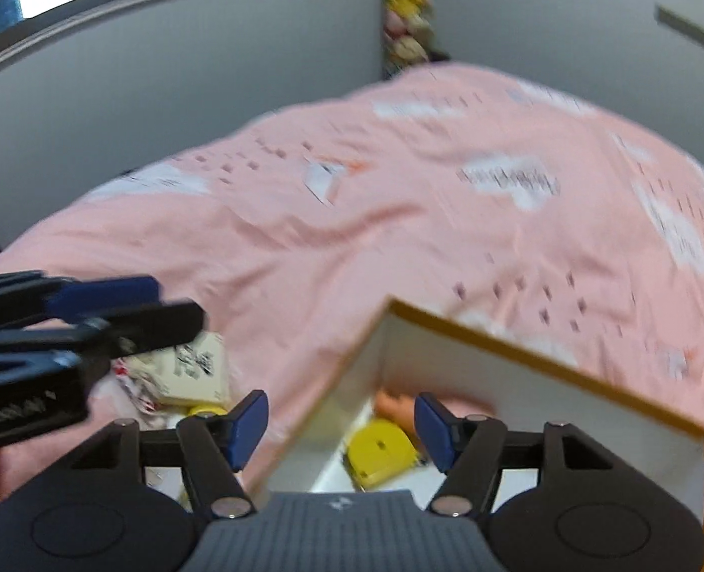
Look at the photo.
am i right that the spot at column 62, row 287 is further from camera than the spot at column 171, row 90
(yes/no) No
Give a pixel on a yellow tape measure, and its distance along the optical axis in cm. column 381, row 453, 27.5 centimetres
Need the farther of the pink bottle and the spot at column 300, row 57 from the camera. The spot at column 300, row 57
